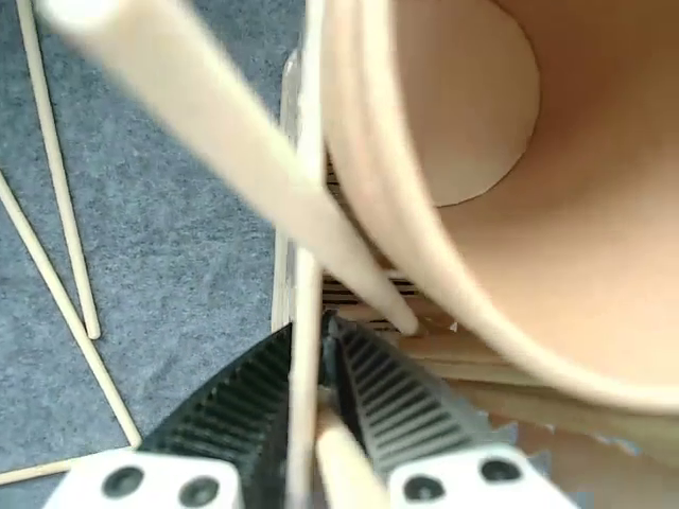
Please tell me the depth of pixel (x=222, y=428) as seen from the camera. Round it. Answer in a sentence. It's roughly 0.09 m from the lens.
Using depth, how far is pixel (x=224, y=277) from pixel (x=195, y=464)? Round it. Tell me briefly. 0.16 m
Which is farther out, pixel (x=16, y=55) or pixel (x=114, y=400)? Answer in a sentence. Pixel (x=114, y=400) is the more distant one.
Please report the distance between the lens and pixel (x=224, y=277). Round it. Answer in a sentence. Pixel (x=224, y=277) sits about 0.23 m away.
